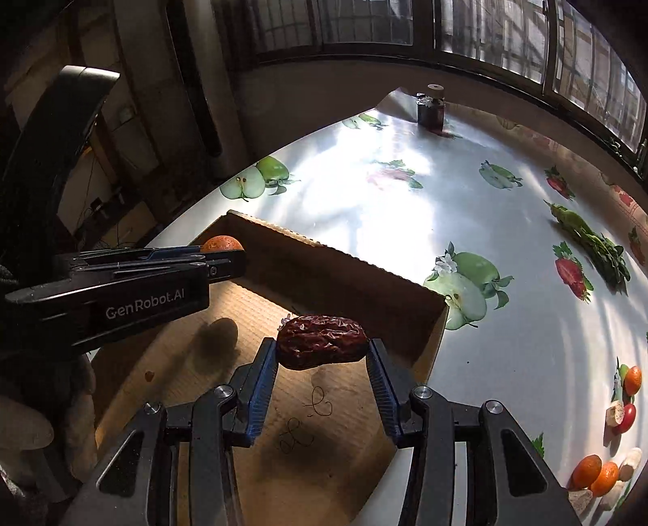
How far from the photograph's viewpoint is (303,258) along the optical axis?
0.198m

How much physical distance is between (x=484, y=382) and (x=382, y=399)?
0.376ft

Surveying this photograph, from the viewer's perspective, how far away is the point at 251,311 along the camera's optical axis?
0.190 m

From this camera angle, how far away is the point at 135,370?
16.4 cm

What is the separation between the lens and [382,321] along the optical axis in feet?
0.575

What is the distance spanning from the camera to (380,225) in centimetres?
23.9

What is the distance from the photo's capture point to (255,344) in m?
0.173

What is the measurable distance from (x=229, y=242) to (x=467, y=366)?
0.637ft

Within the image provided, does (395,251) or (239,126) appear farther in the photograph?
(239,126)

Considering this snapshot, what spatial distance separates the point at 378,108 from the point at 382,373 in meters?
0.532

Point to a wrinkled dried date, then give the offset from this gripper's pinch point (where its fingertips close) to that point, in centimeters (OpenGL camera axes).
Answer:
[322, 342], offset (0.0, 0.8, 1.9)

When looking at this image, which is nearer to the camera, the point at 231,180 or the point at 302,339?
the point at 302,339

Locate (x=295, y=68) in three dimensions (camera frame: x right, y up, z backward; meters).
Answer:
(-0.143, 1.237, -1.065)

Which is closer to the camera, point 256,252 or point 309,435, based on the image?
point 309,435

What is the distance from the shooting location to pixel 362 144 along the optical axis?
13.97 inches

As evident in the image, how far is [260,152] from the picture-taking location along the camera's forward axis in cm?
178.7

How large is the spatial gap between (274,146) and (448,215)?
1.759m

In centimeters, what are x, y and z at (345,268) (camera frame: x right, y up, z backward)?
(1.8, 0.8, -18.0)
